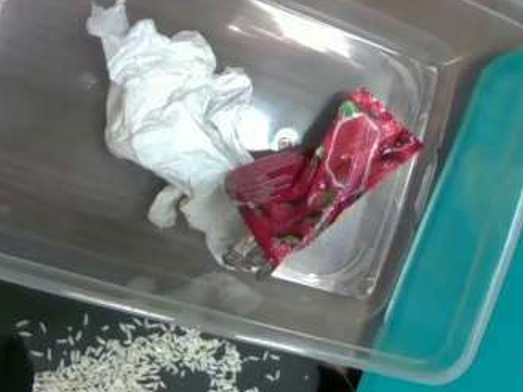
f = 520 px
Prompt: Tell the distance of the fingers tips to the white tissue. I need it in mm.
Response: 188 mm

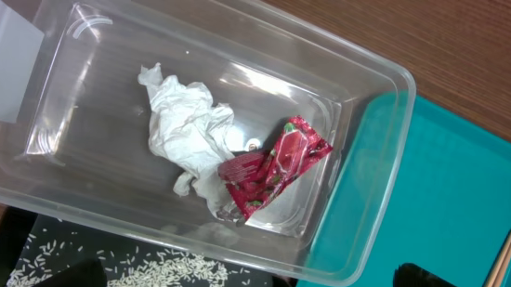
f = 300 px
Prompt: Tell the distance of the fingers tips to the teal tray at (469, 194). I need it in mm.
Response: 404 mm

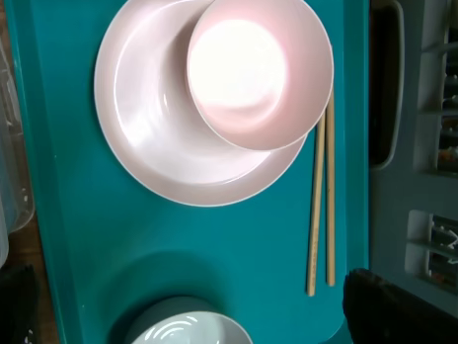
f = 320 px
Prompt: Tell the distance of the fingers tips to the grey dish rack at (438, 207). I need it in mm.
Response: 279 mm

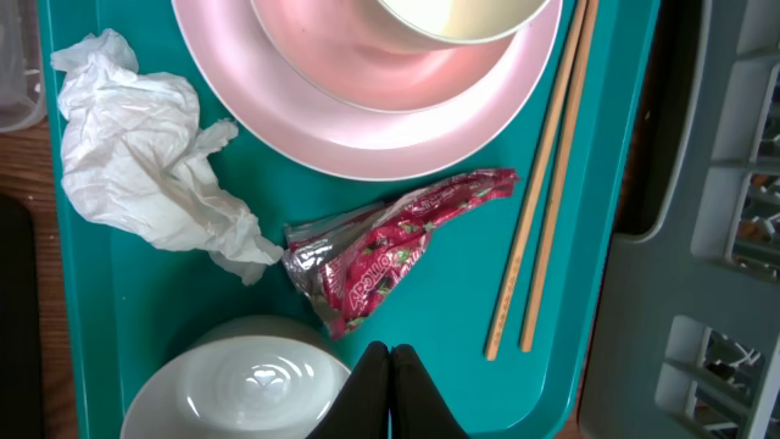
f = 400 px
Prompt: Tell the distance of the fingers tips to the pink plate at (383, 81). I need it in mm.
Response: 149 mm

